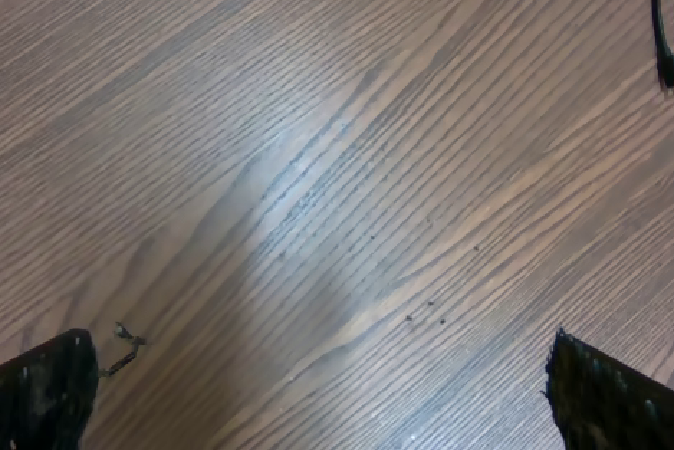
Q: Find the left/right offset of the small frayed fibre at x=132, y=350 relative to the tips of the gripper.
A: 11.7 centimeters to the left, roughly.
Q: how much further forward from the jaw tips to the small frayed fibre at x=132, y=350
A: That'd be 13.7 centimeters.
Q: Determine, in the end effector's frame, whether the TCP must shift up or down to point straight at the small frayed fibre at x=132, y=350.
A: The gripper should go down.
